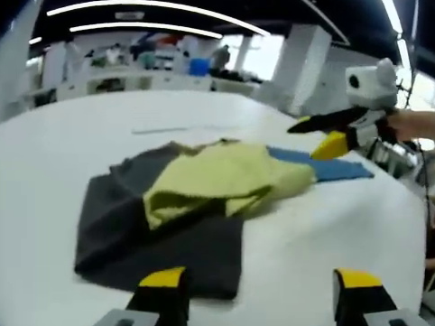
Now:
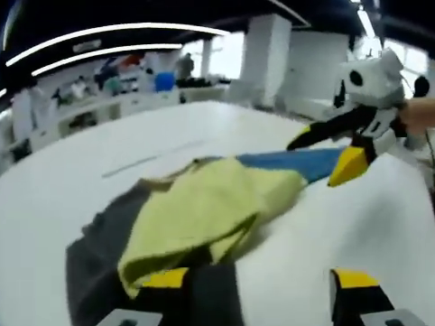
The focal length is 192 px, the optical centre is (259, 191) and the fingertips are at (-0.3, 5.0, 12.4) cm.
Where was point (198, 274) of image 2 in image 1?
[212, 221]
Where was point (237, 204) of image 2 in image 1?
[257, 175]
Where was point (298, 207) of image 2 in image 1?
[306, 196]
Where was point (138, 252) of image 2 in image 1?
[166, 189]
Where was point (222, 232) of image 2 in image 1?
[240, 193]
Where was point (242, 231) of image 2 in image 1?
[257, 197]
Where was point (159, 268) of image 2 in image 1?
[180, 207]
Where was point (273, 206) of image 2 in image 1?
[286, 187]
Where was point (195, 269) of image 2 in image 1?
[209, 218]
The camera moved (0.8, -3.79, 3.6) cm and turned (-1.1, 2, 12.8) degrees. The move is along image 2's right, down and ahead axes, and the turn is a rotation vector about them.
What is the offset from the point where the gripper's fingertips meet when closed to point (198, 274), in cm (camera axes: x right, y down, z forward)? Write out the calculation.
Match in image 1: (212, 221)
Lens distortion: too large to triangulate
Depth ≈ 16.0 cm
Right of the camera ≈ -5.6 cm
Down from the camera ≈ 7.7 cm
From the fingertips = (right, down, depth) − fingertips = (-5.6, 7.7, 16.0) − (-0.3, 5.0, 12.4) = (-5.3, 2.7, 3.6) cm
Between the fingers? no
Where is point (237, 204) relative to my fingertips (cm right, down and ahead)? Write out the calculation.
Match in image 1: (257, 175)
Lens distortion: small
Corrected for the turn = (257, 175) rotated by (1.1, -2, -12.8) degrees = (246, 173)
Disparity in y = 173 − 204 = -31 px
Pixels from centre = 173 − 191 = -18 px
Depth = (focal length × move down − pixels from centre × move ahead) / disparity = (192 × (-3.79) − (-18) × 3.6) / (-31) = (-727.68 − (-64.8)) / (-31) = -662.88 / (-31) = 21.4 cm
Right of the camera = (x − centre x) × depth / focal length = (237 − 259) × 21.4 / 192 = -2.5 cm
Down from the camera = (y − centre y) × depth / focal length = (204 − 191) × 21.4 / 192 = 1.4 cm
From the fingertips = (right, down, depth) − fingertips = (-2.5, 1.4, 21.4) − (-0.3, 5.0, 12.4) = (-2.2, -3.6, 9.0) cm
Between the fingers? no
